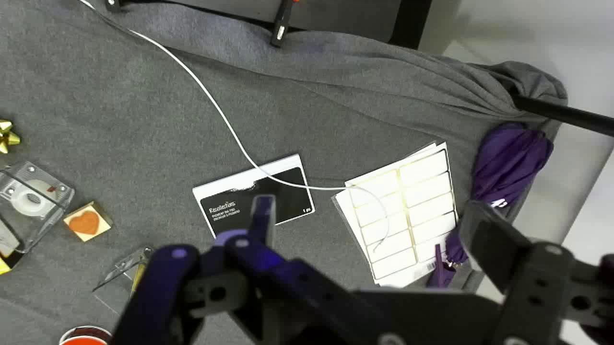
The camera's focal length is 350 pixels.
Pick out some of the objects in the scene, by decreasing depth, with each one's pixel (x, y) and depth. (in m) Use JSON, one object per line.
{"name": "purple umbrella", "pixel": [508, 158], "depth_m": 0.665}
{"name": "clear plastic box", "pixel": [114, 289], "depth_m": 0.665}
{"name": "orange heart box", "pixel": [90, 221], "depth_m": 0.582}
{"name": "clear plastic box", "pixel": [32, 201], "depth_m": 0.552}

